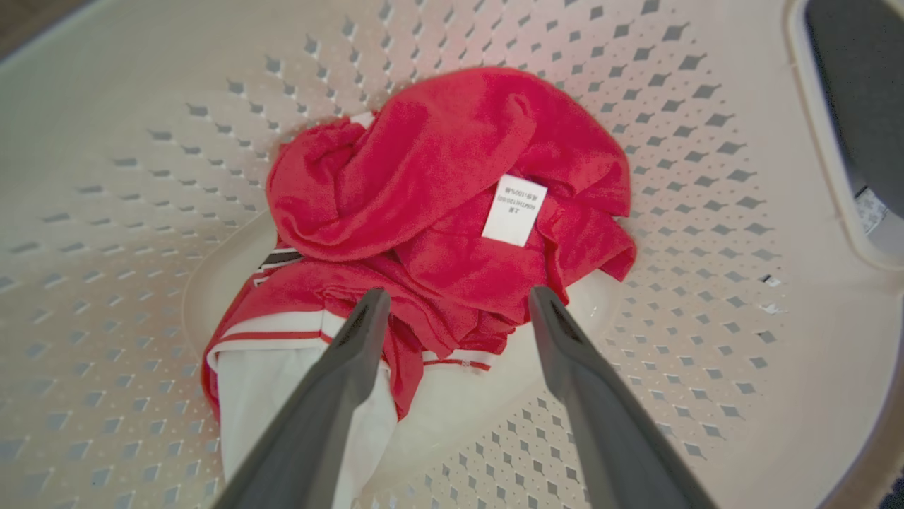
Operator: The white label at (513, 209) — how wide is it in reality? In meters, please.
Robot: 0.024 m
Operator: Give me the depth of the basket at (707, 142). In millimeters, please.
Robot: 139 mm
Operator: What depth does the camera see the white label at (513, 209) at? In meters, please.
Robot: 0.175 m
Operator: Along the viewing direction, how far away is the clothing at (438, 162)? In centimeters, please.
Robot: 15.8 cm
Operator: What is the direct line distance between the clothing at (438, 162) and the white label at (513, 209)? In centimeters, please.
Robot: 4.5 cm
